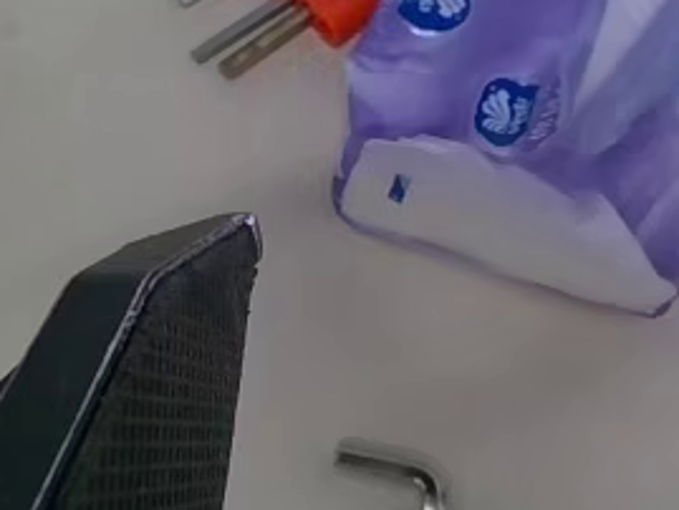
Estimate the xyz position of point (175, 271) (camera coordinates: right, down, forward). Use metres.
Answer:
(-0.013, 0.001, 0.080)

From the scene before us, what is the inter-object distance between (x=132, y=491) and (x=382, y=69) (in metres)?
0.179

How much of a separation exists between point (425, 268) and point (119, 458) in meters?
0.202

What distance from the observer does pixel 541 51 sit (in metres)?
0.233

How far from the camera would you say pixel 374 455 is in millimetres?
239

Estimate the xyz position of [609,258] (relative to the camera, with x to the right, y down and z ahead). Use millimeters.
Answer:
(69, 1, 248)

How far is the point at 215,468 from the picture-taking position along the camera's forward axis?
0.091 metres

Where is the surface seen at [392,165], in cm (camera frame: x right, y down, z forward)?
(1.3, -2.2, 24.1)

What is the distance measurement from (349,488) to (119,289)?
6.52 inches

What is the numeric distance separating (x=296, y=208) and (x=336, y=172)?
22 millimetres

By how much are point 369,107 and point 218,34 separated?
7.5 cm

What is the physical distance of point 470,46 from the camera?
23.5cm

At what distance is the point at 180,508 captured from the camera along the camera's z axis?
0.266 ft

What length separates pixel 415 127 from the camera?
235mm

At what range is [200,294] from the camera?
85mm

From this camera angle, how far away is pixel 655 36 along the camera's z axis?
0.225 m

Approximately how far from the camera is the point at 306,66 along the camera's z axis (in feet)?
0.958
